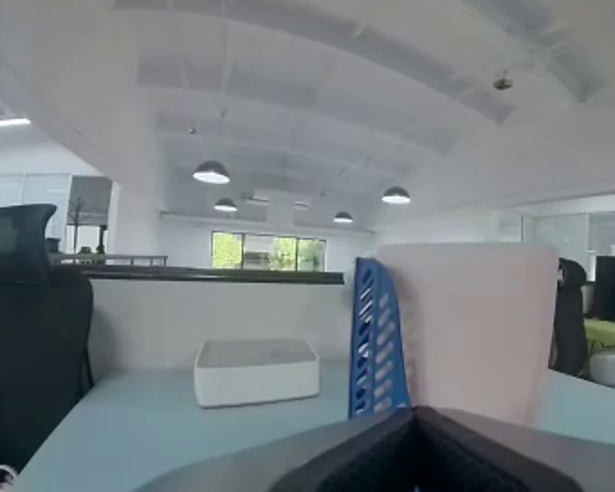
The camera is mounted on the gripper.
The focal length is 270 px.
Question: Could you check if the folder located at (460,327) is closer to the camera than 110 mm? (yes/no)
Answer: no

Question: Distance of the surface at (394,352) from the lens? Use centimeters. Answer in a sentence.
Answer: Measured from the camera, the surface at (394,352) is 29.0 cm away.

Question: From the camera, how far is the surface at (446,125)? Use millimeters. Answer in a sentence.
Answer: The surface at (446,125) has a depth from the camera of 3925 mm.

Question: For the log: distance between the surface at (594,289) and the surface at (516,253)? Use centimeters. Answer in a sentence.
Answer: The surface at (594,289) and the surface at (516,253) sit about 201.4 cm from each other.

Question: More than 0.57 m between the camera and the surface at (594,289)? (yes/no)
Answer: yes

